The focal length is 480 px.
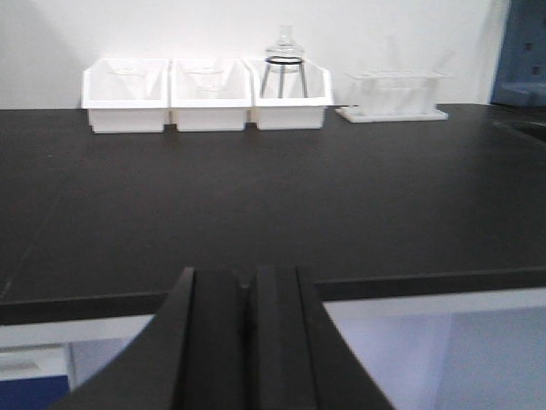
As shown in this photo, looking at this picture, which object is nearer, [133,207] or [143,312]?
[143,312]

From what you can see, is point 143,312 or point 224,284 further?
point 143,312

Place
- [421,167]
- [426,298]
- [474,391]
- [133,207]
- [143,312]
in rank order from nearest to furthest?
[143,312] < [426,298] < [133,207] < [421,167] < [474,391]

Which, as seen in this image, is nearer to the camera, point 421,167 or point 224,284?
point 224,284

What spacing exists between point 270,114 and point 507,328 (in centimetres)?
55.2

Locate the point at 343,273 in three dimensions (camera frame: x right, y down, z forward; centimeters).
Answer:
(6.9, 6.6, 48.4)

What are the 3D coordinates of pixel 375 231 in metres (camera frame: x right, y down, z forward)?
(0.118, 0.030, 0.569)

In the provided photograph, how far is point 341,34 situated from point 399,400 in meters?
0.807

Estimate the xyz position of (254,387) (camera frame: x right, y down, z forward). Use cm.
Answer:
(-0.3, 3.0, 8.1)

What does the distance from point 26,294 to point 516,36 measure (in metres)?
1.159

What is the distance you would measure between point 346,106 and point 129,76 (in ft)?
1.633

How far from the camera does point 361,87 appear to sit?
1.048 m

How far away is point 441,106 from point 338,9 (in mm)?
349

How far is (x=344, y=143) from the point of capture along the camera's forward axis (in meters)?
0.881

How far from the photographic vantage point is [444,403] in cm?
106.0

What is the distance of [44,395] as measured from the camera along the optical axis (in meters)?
0.494

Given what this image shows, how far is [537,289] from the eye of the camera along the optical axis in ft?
1.720

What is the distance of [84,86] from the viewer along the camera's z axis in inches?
33.45

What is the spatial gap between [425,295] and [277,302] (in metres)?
0.428

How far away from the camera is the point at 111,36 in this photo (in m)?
1.002

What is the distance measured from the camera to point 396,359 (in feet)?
3.430

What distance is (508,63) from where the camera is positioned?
3.843 ft

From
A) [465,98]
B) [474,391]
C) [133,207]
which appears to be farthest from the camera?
[465,98]
